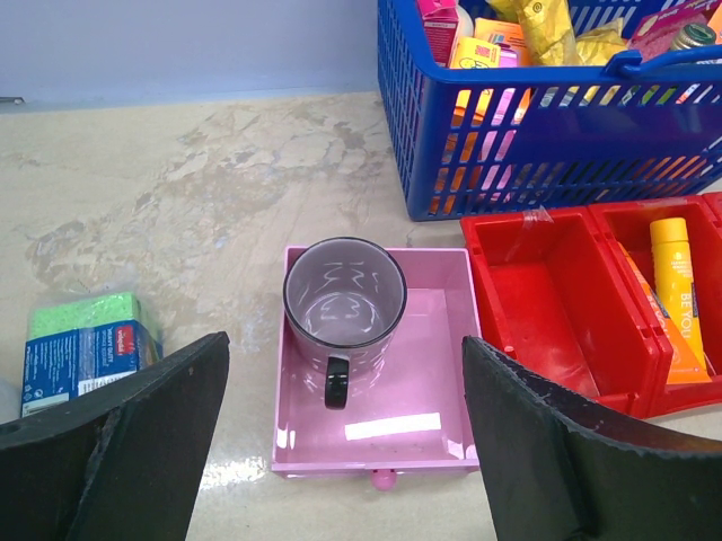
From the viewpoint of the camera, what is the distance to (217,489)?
1.074 ft

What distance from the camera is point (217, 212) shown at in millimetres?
450

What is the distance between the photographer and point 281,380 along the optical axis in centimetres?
30.2

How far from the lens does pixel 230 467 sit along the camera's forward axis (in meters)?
0.336

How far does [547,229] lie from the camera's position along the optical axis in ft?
1.290

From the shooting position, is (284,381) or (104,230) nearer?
(284,381)

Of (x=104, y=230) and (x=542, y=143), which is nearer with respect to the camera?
(x=542, y=143)

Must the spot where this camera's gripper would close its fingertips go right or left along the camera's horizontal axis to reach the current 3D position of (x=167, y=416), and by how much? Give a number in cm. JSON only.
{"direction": "left", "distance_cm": 3.8}

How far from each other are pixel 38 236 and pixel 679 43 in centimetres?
58.8

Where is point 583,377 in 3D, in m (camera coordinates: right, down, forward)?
(0.193, 0.092, 0.392)

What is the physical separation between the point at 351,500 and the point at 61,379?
0.728 feet

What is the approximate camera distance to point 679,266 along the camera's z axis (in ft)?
1.297

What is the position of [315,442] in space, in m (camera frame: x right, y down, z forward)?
(-0.042, 0.133, 0.347)

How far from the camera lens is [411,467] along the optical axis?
277mm

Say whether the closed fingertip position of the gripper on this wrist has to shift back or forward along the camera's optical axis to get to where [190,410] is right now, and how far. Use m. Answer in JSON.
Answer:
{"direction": "back", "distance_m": 0.034}

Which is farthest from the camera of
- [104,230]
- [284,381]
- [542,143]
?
[104,230]

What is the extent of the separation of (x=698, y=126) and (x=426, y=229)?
25.0cm

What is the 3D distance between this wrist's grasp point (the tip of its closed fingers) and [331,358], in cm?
15.7

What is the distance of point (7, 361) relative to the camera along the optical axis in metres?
0.360

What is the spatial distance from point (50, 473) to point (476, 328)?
0.299 meters

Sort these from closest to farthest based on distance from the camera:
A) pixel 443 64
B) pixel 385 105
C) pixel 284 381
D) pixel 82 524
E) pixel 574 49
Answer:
1. pixel 82 524
2. pixel 284 381
3. pixel 443 64
4. pixel 574 49
5. pixel 385 105

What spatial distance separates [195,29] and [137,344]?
0.370m

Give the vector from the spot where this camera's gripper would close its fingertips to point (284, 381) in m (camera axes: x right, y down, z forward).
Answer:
(-0.054, 0.056, 0.179)

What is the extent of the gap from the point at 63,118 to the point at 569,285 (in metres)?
0.578

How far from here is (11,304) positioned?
384 millimetres

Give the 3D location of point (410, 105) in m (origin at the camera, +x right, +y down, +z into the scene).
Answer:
(0.035, -0.142, 0.370)

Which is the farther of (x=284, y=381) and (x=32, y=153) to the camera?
(x=32, y=153)
